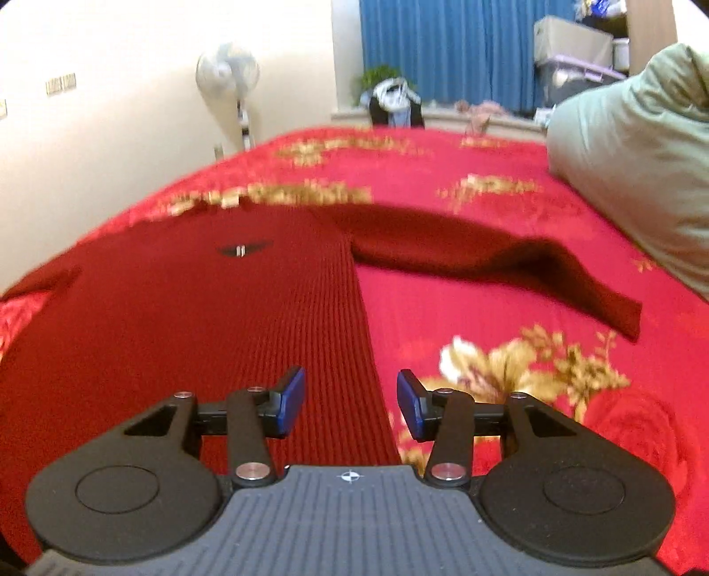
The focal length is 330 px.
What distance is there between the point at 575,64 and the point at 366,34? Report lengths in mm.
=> 1604 millimetres.
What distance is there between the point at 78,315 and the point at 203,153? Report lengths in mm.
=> 1963 millimetres.
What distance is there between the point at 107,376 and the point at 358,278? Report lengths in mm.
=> 306 millimetres.
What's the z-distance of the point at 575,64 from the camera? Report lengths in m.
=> 1.238 metres.
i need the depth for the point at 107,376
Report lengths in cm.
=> 26.9 centimetres.
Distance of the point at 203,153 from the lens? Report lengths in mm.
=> 1931 millimetres.
